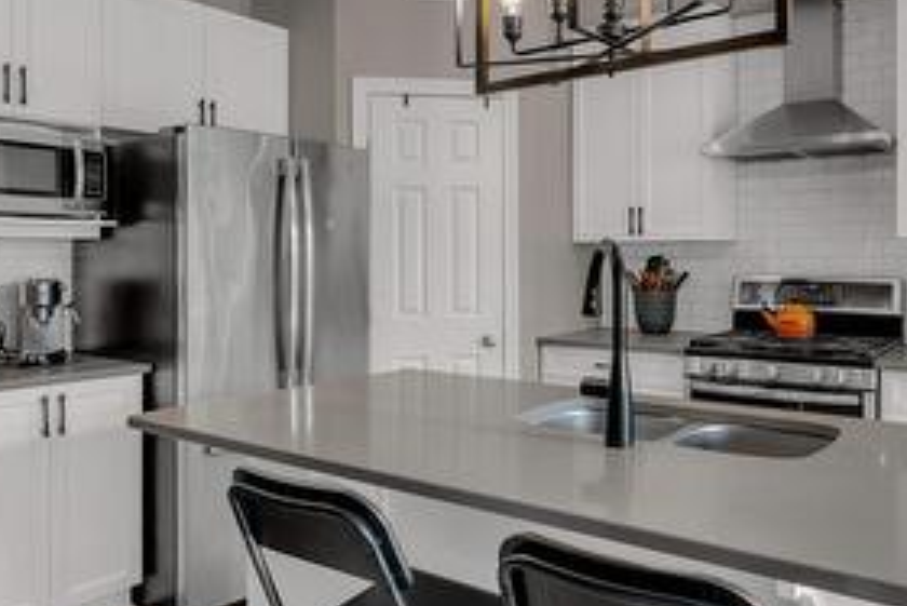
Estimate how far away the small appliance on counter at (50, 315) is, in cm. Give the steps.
Edge pixels: (46, 277), (46, 364)
Real span ≈ 32.4 cm
Span in the image = 364 - 277 = 87 px
Focal length ≈ 850 px
Depth = focal length * real span / span in the image = 850 * 32.4 / 87 = 316.6 cm
